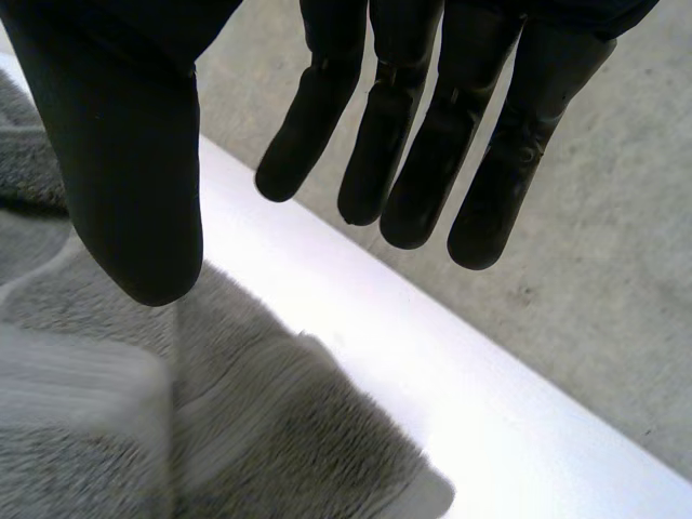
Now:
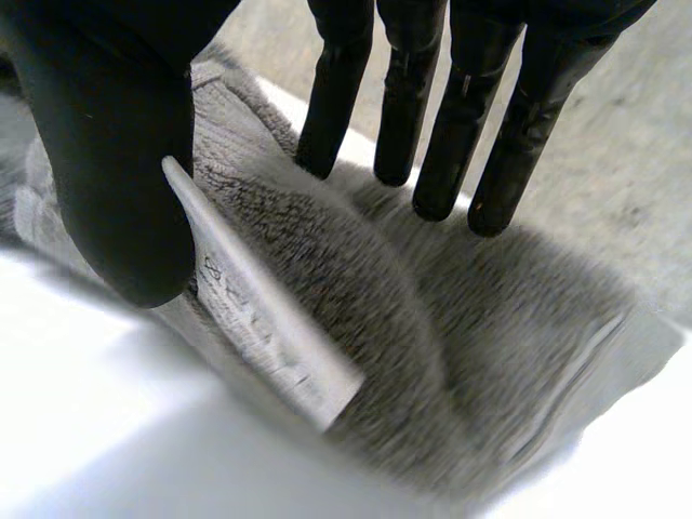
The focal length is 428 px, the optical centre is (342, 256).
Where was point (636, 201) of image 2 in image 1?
[528, 282]
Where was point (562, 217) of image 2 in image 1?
[469, 291]
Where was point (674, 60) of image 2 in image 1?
[554, 166]
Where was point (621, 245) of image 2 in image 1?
[517, 320]
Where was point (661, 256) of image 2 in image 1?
[548, 331]
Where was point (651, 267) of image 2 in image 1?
[541, 340]
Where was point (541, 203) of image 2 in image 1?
[451, 278]
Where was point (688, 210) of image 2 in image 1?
[568, 293]
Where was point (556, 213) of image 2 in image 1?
[464, 287]
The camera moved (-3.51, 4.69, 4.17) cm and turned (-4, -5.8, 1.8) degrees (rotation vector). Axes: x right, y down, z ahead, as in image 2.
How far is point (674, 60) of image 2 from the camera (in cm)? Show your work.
Match in image 1: (554, 166)
Lens distortion: small
Corrected for the turn = (554, 166) rotated by (4, 5.8, -1.8) degrees = (612, 120)
Disparity in x = 612 - 674 = -62 px
Pixels from centre = 612 - 342 = 270 px
Depth = (focal length * move right - pixels from centre * move ahead) / disparity = (428 * (-3.51) - 270 * 4.17) / (-62) = (-1502.28 - 1125.9) / (-62) = -2628.18 / (-62) = 42.4 cm
